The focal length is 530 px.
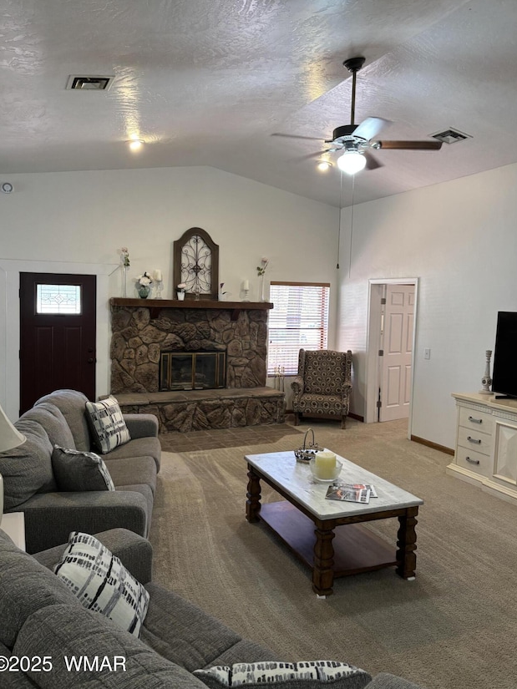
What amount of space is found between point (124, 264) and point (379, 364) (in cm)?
357

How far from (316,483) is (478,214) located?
3470mm

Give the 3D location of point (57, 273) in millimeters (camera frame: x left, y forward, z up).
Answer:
(2332, 6128, 823)

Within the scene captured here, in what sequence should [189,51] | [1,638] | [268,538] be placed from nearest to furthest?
1. [1,638]
2. [189,51]
3. [268,538]

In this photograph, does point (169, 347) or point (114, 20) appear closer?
point (114, 20)

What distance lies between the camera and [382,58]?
3.55 metres

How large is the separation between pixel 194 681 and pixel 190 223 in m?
6.18

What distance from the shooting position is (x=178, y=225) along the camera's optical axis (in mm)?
6719

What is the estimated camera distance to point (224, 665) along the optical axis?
5.33ft

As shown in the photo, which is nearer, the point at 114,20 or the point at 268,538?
the point at 114,20

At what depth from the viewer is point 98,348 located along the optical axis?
6366 millimetres

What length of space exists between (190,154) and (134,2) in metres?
3.70

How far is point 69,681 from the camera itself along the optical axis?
39.4 inches

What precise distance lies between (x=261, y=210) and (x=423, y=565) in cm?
515

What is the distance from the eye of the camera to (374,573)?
3.13 metres

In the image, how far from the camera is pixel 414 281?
6.19 meters

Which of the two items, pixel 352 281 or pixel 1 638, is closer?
pixel 1 638

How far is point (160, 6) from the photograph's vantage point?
7.88 ft

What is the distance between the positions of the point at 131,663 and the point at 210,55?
10.1 ft

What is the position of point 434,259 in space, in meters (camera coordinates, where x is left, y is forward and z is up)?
(-1.96, 5.88, 0.95)

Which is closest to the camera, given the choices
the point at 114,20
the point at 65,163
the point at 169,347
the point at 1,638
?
the point at 1,638

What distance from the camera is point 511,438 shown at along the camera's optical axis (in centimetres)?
432

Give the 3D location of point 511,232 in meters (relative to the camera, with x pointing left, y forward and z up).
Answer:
(-2.36, 4.92, 1.04)
